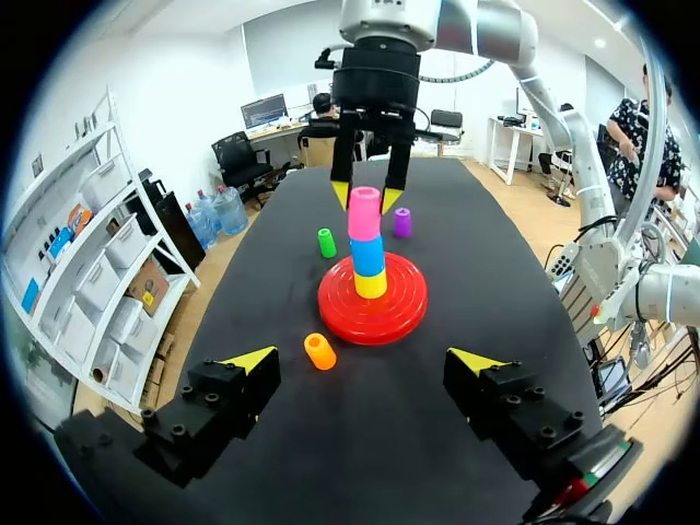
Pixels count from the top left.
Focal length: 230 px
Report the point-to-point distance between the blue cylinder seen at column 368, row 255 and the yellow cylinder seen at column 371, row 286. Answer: around 5.5 centimeters
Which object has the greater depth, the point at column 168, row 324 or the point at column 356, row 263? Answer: the point at column 168, row 324
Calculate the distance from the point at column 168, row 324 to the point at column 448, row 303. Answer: around 182.1 centimeters
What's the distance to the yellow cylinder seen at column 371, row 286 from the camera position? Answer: around 32.0 centimeters
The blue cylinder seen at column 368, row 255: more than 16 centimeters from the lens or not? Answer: yes
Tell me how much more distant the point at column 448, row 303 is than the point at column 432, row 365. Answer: around 6.8 centimeters
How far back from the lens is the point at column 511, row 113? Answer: around 193.5 centimeters
